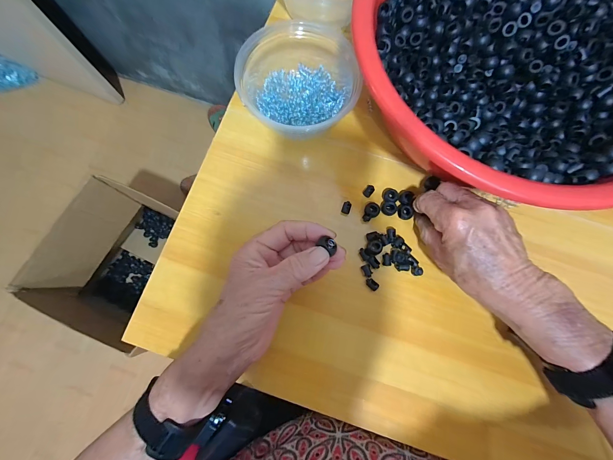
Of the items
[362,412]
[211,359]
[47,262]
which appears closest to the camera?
[211,359]

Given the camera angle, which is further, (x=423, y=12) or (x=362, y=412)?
(x=423, y=12)

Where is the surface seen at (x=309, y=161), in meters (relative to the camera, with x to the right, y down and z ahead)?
(0.003, -0.086, 0.347)

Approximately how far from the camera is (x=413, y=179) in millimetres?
344

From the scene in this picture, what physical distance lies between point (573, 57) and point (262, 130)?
363 mm

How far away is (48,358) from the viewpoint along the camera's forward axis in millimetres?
760

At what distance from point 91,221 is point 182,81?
0.510 m

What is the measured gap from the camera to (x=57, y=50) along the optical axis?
0.749 m

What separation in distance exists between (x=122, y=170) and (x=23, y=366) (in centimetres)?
63.9

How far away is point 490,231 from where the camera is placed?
237 mm

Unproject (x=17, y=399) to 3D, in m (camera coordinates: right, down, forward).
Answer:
(-0.770, 0.453, 0.739)

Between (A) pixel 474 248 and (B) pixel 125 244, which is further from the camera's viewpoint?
(B) pixel 125 244

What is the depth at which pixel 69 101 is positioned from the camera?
859 mm

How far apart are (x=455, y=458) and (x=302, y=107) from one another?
0.411 metres

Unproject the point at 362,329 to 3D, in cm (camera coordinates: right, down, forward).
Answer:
(6.2, 10.9, 30.3)

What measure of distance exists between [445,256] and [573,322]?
0.327 ft

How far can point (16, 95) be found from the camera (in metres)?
0.840

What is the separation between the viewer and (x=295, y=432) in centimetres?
30.7

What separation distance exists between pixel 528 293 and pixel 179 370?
0.288 m

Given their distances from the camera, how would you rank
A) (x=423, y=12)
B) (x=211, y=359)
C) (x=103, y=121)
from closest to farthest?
(x=211, y=359)
(x=423, y=12)
(x=103, y=121)

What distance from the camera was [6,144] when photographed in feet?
2.596

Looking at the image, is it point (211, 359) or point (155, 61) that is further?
point (155, 61)

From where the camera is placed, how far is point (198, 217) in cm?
32.3
